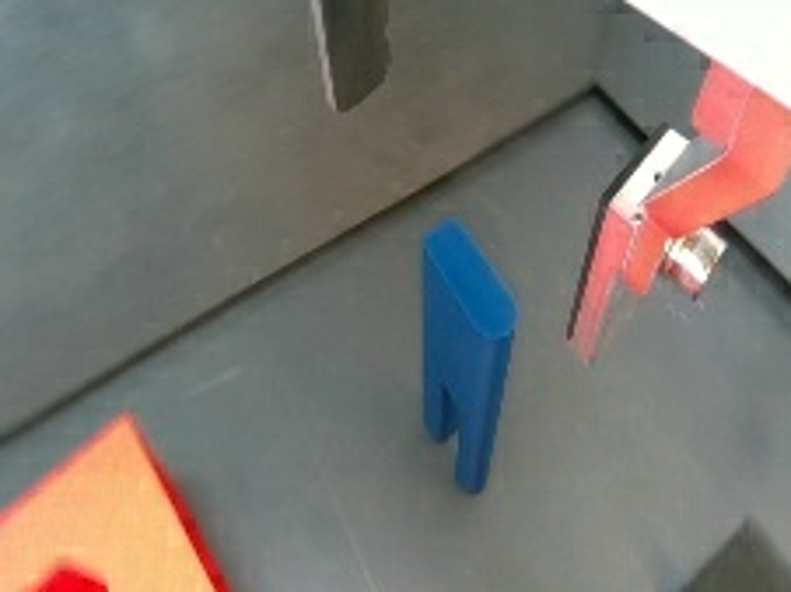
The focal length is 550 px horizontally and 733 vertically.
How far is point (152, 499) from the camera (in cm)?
19.4
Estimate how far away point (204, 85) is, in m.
0.269
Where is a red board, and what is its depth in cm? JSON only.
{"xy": [106, 541], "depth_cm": 18.7}
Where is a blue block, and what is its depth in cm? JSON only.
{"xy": [467, 310], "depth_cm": 17.3}
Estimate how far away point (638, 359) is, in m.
0.285
